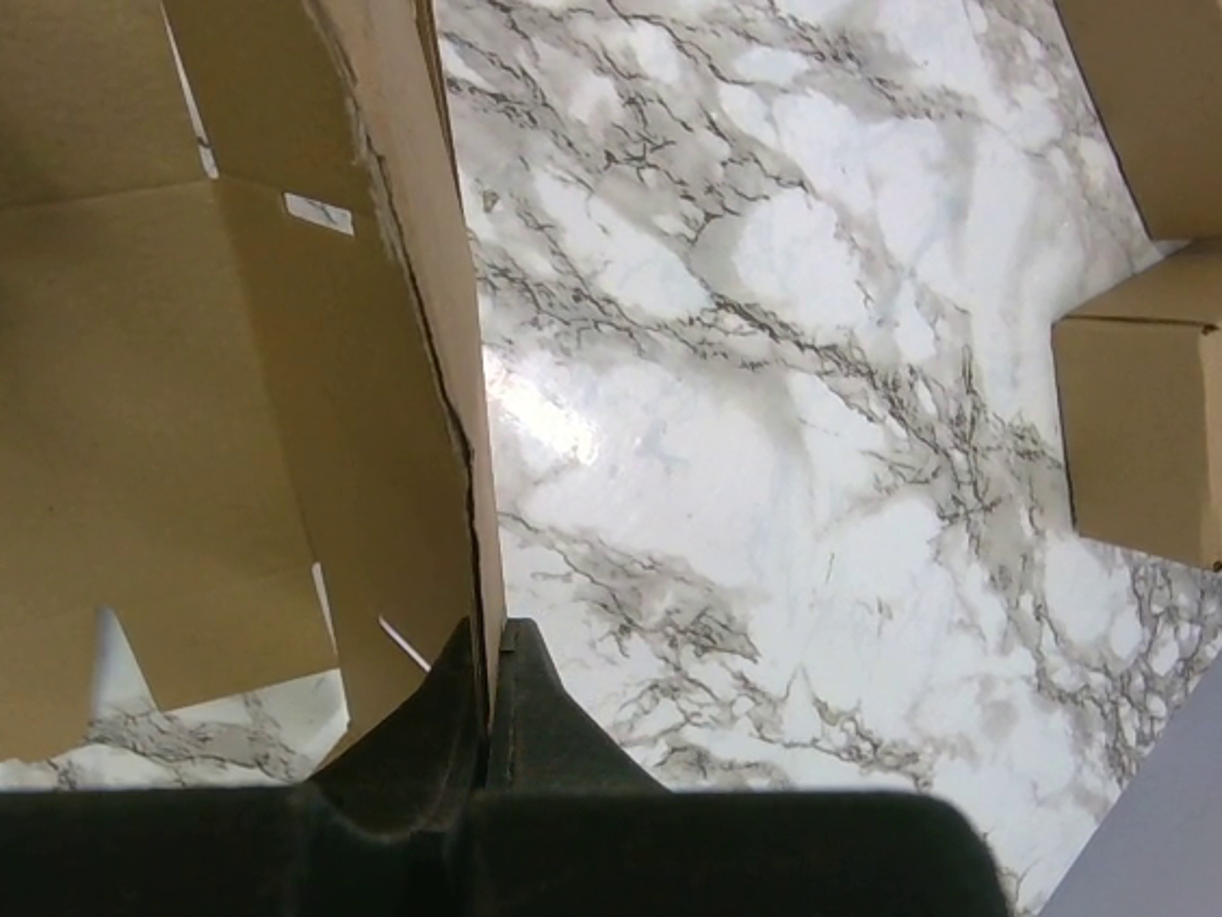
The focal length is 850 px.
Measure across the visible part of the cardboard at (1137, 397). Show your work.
True span ≈ 11.8 cm
Edge pixels: (1137, 276), (1137, 547)
Apparent span = 547 - 276 = 271 px
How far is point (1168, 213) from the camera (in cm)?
35.6
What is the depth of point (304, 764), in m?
0.286
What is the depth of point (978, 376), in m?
0.356
